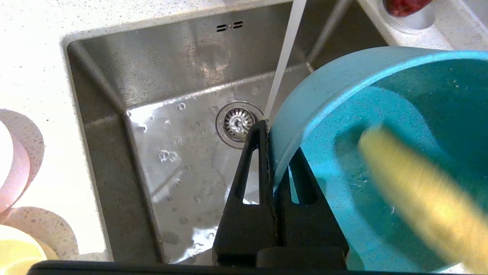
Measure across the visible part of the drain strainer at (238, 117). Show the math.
Real size: about 10.9 cm
Opposite edges: (223, 141), (248, 103)
Apparent size = sqrt((248 - 223)^2 + (141 - 103)^2) = 45 px
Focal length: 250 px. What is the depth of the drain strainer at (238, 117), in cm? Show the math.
Depth = focal length * real size / apparent size = 250 * 10.9 / 45 = 60.6 cm
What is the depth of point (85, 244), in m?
0.25
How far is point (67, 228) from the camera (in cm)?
25.6
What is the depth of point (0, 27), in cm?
33.8
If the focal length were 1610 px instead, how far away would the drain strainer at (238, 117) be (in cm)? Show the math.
Depth = focal length * real size / apparent size = 1610 * 10.9 / 45 = 390.0 cm
